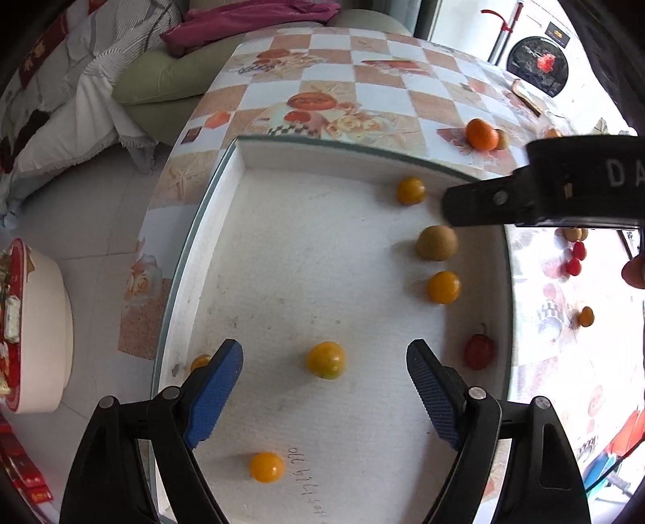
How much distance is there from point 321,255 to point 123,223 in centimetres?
108.5

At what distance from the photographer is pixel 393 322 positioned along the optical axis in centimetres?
15.2

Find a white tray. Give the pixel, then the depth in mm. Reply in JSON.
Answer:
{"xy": [210, 226], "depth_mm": 154}

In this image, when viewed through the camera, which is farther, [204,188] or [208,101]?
[208,101]

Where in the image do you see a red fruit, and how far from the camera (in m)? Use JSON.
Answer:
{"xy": [479, 352], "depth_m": 0.132}

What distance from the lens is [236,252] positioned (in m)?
0.164

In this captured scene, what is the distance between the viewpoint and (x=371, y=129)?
0.207m

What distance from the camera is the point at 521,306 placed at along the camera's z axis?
0.529 feet

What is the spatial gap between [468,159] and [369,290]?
18.0 cm

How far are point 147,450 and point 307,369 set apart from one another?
0.153m

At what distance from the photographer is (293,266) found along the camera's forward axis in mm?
162

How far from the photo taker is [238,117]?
21.1 cm

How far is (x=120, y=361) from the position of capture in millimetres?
140

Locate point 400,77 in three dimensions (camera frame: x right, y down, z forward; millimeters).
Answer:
(101, -265, 245)

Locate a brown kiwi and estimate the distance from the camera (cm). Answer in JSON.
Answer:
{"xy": [436, 242], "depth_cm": 15.1}

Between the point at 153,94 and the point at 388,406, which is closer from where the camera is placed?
the point at 388,406

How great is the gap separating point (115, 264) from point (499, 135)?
1.181 meters

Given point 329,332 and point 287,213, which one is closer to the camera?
point 329,332

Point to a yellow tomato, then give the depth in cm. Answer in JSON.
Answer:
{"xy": [327, 360], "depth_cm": 12.5}

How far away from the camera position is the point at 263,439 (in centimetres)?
12.7

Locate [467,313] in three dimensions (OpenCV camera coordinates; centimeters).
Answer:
(10.2, 2.7, 15.5)
